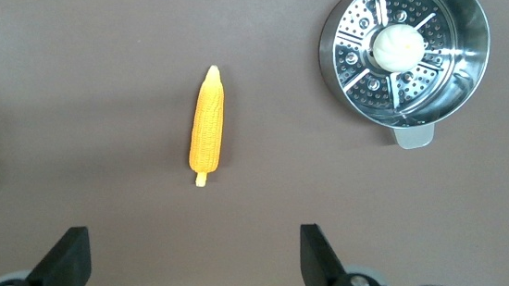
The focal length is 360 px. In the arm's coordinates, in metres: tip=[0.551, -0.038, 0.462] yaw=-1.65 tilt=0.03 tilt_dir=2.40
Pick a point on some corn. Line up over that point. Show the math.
Corn: pixel (205, 138)
Going straight down, the gripper lands at: (215, 100)
Gap right in the image ~ -0.018 m
Gap up in the image ~ -0.063 m
Image right, in the arm's axes = (cos(yaw), sin(yaw)) = (cos(-1.65), sin(-1.65)) = (-0.079, -0.997)
Image up, in the arm's axes = (-sin(yaw), cos(yaw)) = (0.997, -0.079)
Move = gap right * image right + gap up * image up = -0.018 * (-0.079, -0.997) + (-0.063) * (0.997, -0.079) = (-0.061, 0.023) m
Target = tip + move = (0.551, -0.038) + (-0.061, 0.023) = (0.490, -0.015) m
Length of the move = sqrt((-0.061)**2 + 0.023**2) = 0.065 m
Lined up to begin with (within 0.02 m)? 0.065 >= 0.02, so no
